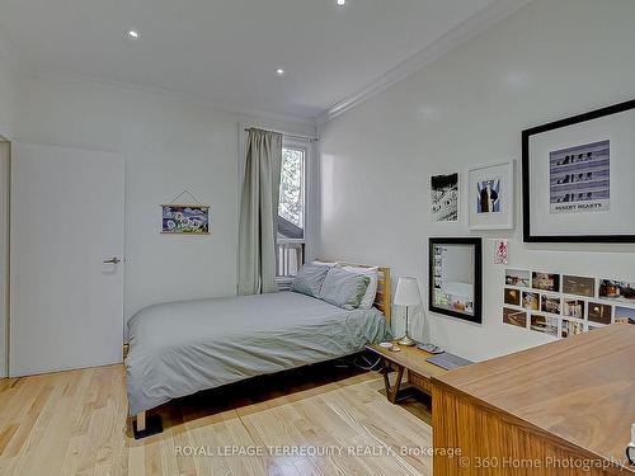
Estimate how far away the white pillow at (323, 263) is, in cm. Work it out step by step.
Edges: (310, 261), (337, 265)
Physical size ≈ 31.2 cm
Apparent size = √((337 - 310)² + (265 - 261)²) = 27 px
Focal length ≈ 340 px
Depth = focal length × physical size / apparent size = 340 × 31.2 / 27 = 392.9 cm
